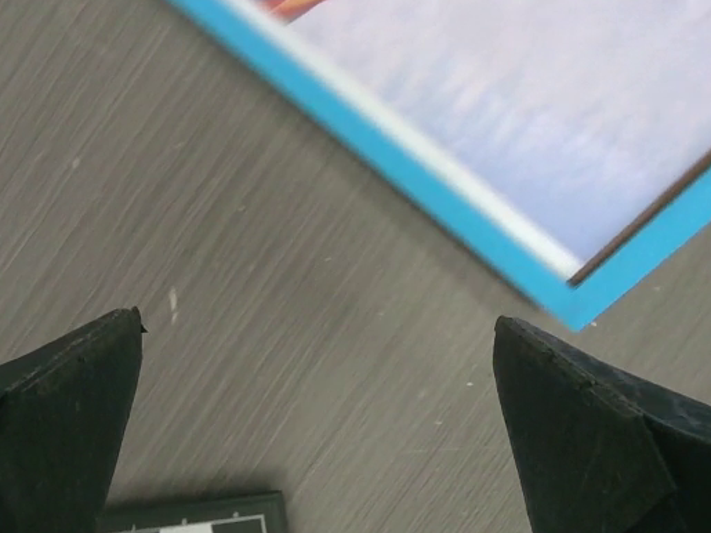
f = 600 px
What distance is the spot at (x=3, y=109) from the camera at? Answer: 41.2 centimetres
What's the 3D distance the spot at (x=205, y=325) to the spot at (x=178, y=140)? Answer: 13.2 centimetres
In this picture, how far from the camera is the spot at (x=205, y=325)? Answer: 41.8 centimetres
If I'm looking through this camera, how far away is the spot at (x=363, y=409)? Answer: 42.1 centimetres
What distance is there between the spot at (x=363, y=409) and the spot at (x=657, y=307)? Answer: 21.5 centimetres
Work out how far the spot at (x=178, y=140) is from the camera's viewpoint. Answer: 41.4 centimetres
